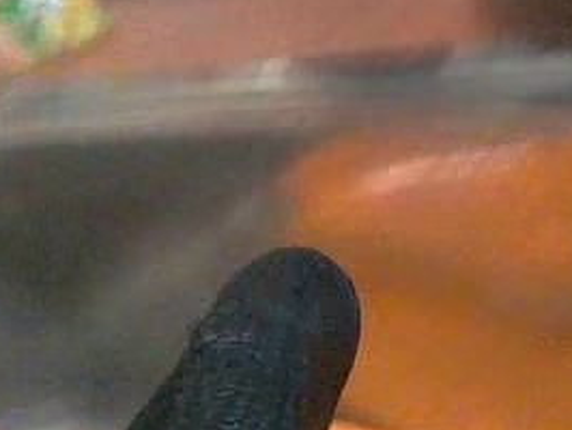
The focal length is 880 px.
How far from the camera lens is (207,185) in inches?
11.32

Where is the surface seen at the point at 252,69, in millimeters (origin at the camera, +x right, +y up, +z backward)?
(-11, 49, -303)

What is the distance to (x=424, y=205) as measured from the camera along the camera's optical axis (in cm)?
24.0

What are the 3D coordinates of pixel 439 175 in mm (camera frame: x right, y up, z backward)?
(41, 10, -231)

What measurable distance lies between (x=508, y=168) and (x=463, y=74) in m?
0.03

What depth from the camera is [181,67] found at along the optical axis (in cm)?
34.3

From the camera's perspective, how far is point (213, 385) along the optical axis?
7.0 centimetres

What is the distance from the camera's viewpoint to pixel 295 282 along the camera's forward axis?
0.295 ft

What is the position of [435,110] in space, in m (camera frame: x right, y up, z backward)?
(0.039, 0.027, -0.226)

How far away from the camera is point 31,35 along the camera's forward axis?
39.4cm

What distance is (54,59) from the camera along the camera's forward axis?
0.40 metres

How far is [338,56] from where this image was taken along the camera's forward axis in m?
0.28

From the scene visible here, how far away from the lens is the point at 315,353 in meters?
0.08
